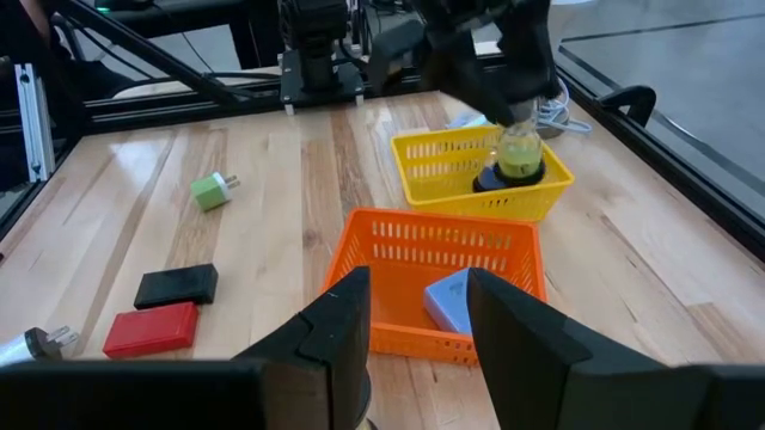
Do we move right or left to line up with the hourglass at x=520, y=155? Relative to my fingers, the hourglass at x=520, y=155 is on my right.
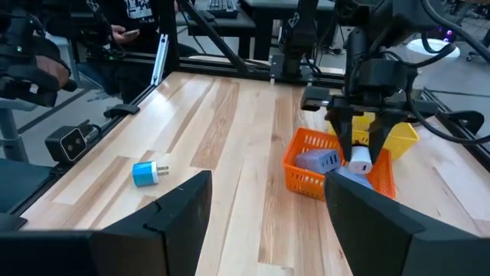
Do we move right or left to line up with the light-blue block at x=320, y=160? Relative to my fingers, the light-blue block at x=320, y=160 is on my right.
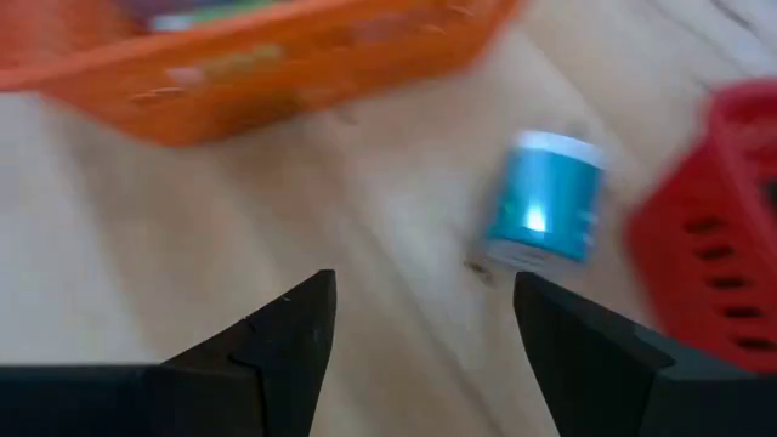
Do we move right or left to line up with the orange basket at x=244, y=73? Relative to my fingers, the orange basket at x=244, y=73 is on my left.
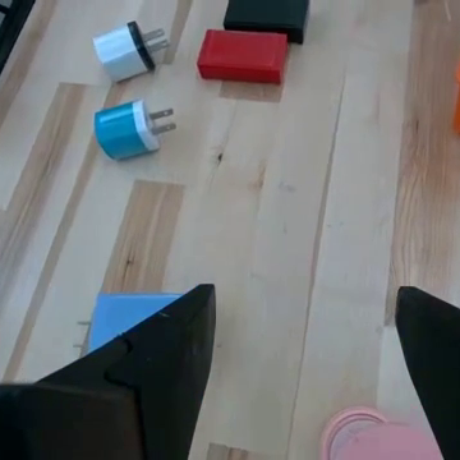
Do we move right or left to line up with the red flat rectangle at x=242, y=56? Relative to my fingers, the red flat rectangle at x=242, y=56 is on my left.
